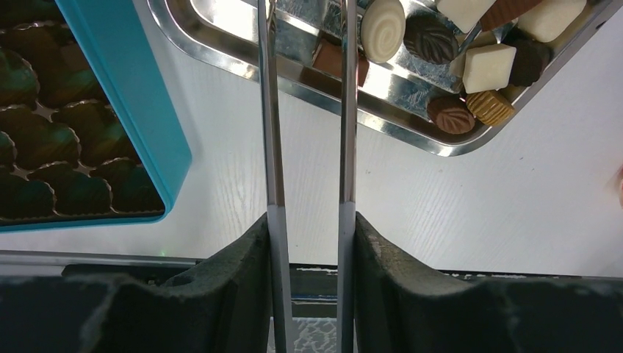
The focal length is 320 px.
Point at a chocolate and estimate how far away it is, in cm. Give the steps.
Position in the image: (431, 43)
Edges: (404, 35), (457, 44)
Apparent size = √((457 - 404)² + (44 - 35)²) = 54 px
True size ≈ 3.3 cm
Depth = focal length × true size / apparent size = 320 × 3.3 / 54 = 19.6 cm
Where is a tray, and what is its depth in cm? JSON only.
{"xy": [209, 26], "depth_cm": 19.8}
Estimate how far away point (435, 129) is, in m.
0.249
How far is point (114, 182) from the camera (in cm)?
23.1
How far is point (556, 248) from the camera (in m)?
0.367
